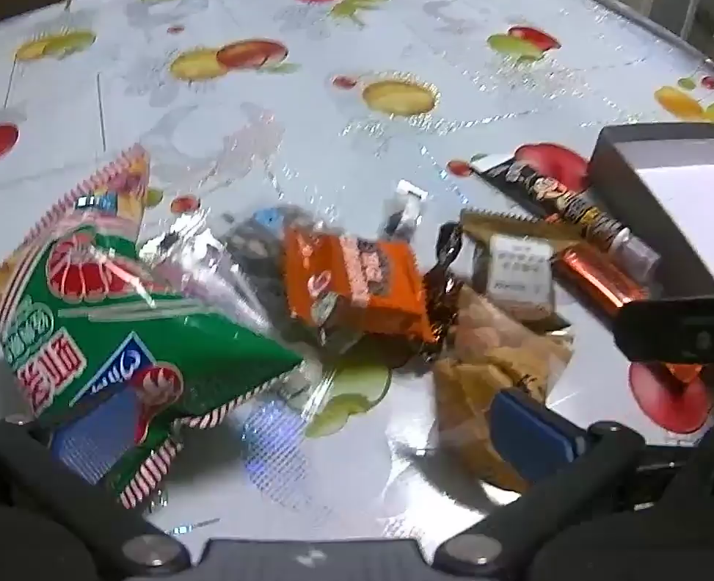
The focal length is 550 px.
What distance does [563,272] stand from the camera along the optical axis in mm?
279

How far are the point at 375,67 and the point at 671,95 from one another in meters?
0.280

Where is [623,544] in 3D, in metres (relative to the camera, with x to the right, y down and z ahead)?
(0.033, 0.031, 0.055)

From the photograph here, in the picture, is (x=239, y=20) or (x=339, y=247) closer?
(x=339, y=247)

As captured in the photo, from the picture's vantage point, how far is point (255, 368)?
0.184m

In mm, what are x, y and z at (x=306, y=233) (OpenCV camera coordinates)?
(-22, -25, 235)

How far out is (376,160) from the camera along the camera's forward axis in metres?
0.337

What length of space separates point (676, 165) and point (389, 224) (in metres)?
0.235

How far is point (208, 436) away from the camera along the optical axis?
0.216 metres

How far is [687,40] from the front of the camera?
2.217 meters

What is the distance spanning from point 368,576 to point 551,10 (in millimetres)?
621

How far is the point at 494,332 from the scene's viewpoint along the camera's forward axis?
0.699ft

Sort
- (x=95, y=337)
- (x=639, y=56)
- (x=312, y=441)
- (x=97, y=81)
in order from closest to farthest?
1. (x=95, y=337)
2. (x=312, y=441)
3. (x=97, y=81)
4. (x=639, y=56)

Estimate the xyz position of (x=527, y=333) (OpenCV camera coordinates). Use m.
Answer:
(0.070, 0.018, 0.215)

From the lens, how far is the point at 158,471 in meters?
0.177

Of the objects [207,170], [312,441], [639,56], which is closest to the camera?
[312,441]

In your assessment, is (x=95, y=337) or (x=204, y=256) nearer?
(x=95, y=337)

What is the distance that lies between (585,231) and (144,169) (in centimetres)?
23.2

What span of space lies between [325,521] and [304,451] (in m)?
0.032

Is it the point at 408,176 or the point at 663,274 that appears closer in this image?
the point at 663,274

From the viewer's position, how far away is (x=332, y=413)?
8.94 inches

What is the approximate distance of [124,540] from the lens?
0.062 metres

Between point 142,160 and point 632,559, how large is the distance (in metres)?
0.224
